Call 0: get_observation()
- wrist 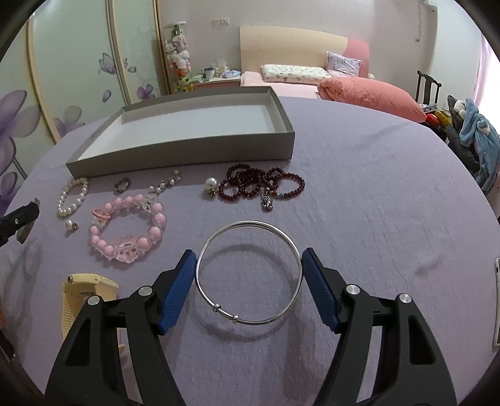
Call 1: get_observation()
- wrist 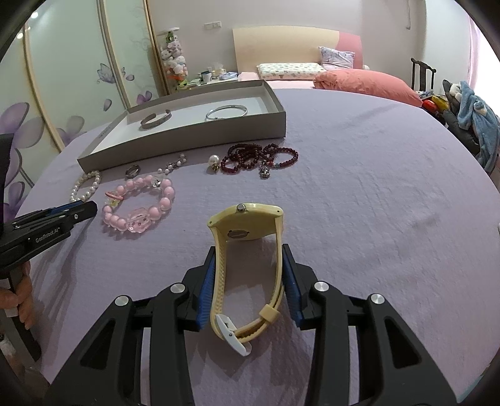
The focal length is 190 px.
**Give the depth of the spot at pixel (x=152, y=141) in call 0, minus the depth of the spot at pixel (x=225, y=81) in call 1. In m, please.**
-1.351

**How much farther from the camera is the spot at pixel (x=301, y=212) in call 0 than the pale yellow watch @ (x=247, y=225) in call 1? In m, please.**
0.047

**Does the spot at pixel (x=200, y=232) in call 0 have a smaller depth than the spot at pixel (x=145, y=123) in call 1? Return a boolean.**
true

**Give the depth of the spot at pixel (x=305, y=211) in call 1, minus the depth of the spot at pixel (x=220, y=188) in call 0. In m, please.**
-0.029

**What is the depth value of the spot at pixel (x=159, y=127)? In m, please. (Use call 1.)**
0.301

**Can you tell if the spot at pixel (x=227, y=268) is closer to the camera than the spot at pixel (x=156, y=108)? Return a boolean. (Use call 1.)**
true

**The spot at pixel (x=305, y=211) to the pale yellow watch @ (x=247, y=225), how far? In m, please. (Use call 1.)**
0.059

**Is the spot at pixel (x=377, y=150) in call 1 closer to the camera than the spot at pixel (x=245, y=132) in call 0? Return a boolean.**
true

